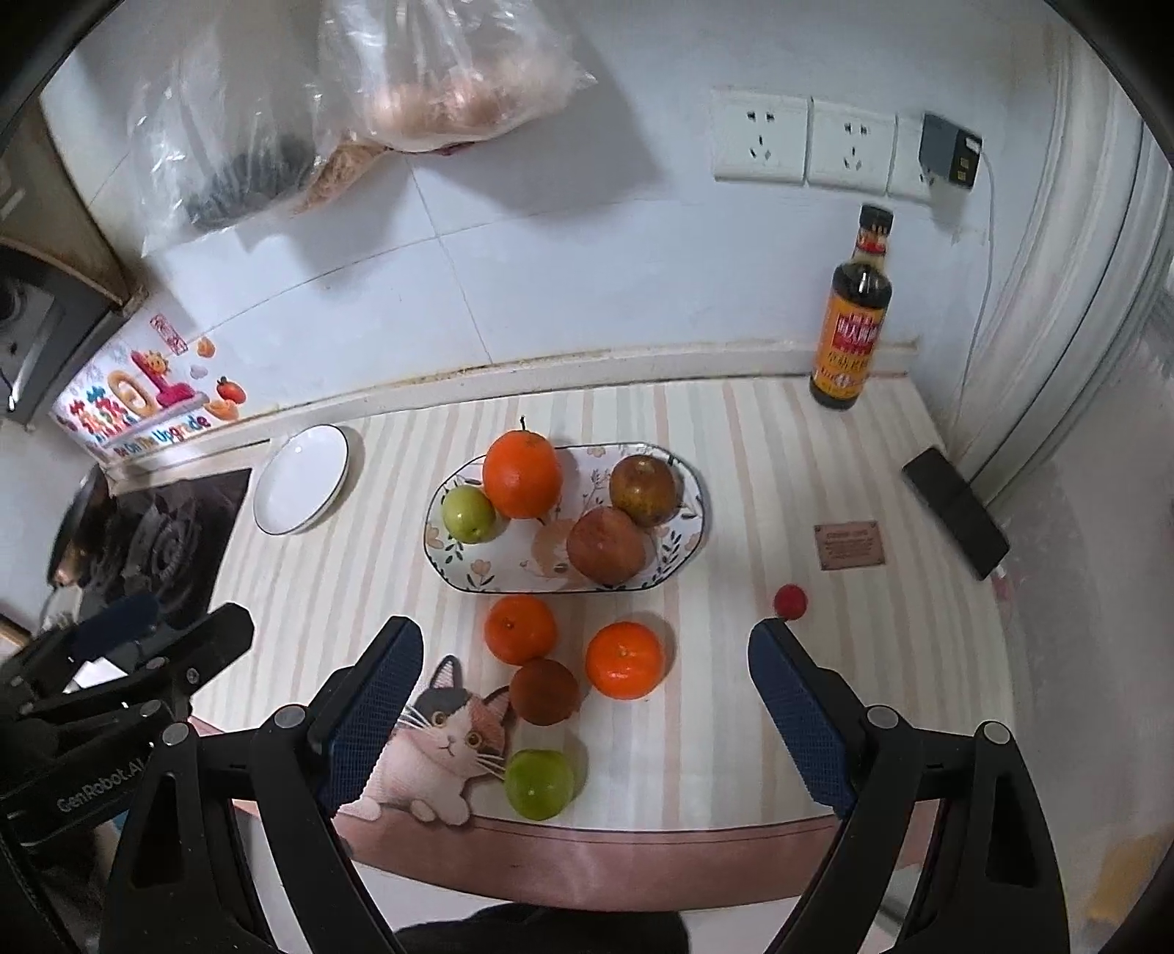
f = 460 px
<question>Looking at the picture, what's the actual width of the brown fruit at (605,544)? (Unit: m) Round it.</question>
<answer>It measures about 0.06 meters.</answer>
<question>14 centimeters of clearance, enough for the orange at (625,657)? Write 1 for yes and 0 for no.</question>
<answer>1</answer>
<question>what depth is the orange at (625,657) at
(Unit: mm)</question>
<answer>Approximately 332 millimeters.</answer>
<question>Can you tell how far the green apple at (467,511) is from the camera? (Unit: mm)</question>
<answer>About 419 millimeters.</answer>
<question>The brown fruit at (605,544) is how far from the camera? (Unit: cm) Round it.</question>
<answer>It's about 36 centimeters away.</answer>
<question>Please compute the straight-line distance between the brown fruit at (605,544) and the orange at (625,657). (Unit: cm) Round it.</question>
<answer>approx 9 centimeters</answer>
